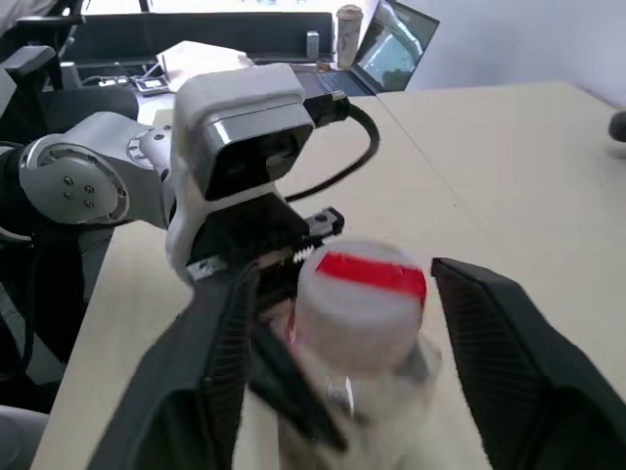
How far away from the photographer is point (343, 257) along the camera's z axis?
11.7 cm

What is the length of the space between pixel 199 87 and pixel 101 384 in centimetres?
24.7

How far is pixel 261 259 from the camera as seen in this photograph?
15.5 cm

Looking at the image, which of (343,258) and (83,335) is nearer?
(343,258)

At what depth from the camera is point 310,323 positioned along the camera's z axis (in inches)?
4.32

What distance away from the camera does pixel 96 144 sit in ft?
0.733

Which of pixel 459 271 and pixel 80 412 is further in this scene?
pixel 80 412

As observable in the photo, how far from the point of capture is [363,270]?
11.3cm

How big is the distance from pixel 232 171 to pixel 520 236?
361 millimetres

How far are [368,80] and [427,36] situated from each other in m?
0.202

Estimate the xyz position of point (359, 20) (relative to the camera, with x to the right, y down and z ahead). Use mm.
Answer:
(145, -600, 1064)

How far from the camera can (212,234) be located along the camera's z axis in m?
0.161

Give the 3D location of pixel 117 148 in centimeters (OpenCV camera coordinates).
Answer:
(-11.2, -5.2, 22.6)

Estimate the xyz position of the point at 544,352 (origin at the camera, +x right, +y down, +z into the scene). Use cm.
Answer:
(4.0, 1.9, 6.4)

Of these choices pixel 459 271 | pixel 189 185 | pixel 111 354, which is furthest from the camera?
pixel 111 354

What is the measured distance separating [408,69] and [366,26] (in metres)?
0.282

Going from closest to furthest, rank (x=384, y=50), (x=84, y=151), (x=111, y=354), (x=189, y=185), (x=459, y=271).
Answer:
(x=459, y=271), (x=189, y=185), (x=84, y=151), (x=111, y=354), (x=384, y=50)

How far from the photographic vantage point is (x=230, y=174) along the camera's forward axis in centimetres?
14.1

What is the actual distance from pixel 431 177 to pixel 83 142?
15.27 inches

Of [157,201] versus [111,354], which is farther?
[111,354]

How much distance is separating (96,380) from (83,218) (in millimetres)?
120

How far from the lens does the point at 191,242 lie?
0.561 feet

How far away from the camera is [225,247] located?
0.157 m
